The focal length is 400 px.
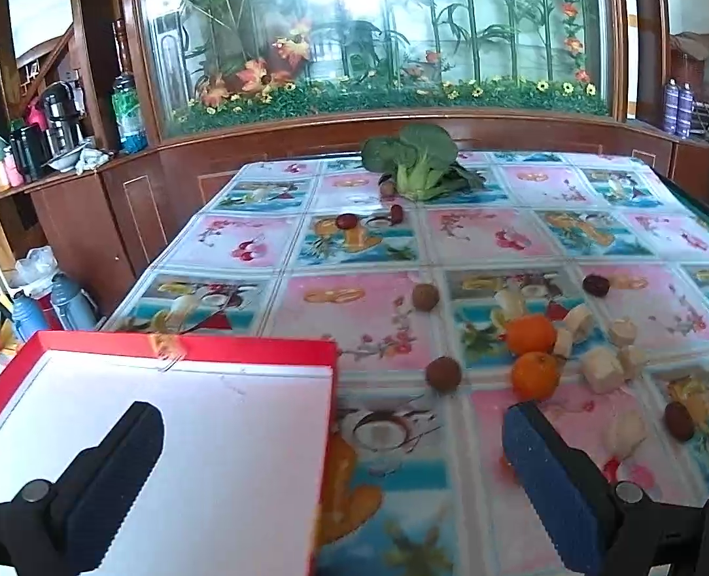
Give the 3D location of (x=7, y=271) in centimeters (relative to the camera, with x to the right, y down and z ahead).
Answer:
(-168.5, -8.4, 142.4)

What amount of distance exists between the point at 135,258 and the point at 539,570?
1602 mm

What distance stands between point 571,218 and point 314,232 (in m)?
0.33

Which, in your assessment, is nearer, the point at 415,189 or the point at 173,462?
the point at 173,462

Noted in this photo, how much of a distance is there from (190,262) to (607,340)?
1.334 feet

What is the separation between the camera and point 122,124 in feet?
3.95

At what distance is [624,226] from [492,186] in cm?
20.2

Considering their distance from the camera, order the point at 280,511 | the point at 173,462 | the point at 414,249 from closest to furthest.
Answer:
the point at 280,511 < the point at 173,462 < the point at 414,249

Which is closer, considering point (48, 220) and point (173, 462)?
point (173, 462)

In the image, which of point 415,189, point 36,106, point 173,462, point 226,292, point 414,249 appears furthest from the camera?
point 36,106

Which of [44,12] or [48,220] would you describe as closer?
[48,220]

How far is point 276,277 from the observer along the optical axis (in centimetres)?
38.3

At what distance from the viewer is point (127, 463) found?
3.06 inches

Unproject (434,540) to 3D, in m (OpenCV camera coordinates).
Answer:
(0.040, 0.121, 0.164)

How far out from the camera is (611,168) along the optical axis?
58.1 cm

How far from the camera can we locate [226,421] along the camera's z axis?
224 mm

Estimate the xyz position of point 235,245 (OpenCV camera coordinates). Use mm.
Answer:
(-134, -48, 442)

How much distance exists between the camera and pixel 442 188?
0.52 metres

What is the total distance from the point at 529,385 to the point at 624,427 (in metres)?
0.07

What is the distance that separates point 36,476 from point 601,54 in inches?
71.76

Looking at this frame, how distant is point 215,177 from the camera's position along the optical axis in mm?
1362

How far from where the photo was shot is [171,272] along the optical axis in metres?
0.39

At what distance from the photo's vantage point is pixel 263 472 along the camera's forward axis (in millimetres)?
194
